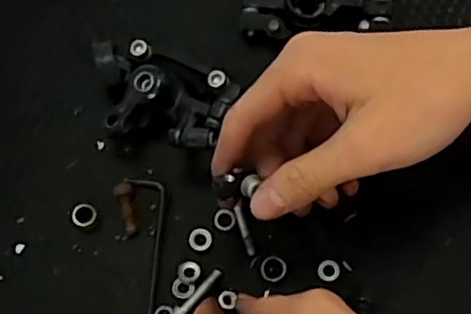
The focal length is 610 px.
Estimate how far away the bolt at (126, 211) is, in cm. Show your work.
Opposite edges: (120, 182), (135, 233)
True size ≈ 2.9 cm
Apparent size = √((135 − 120)² + (233 − 182)²) = 53 px
Distance from the camera = focal length × true size / apparent size = 610 × 2.9 / 53 = 33.4 cm
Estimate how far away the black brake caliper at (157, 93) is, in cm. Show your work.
Opposite edges: (106, 90), (240, 90)
True size ≈ 7.3 cm
Apparent size = 240 − 106 = 134 px
Distance from the camera = focal length × true size / apparent size = 610 × 7.3 / 134 = 33.2 cm
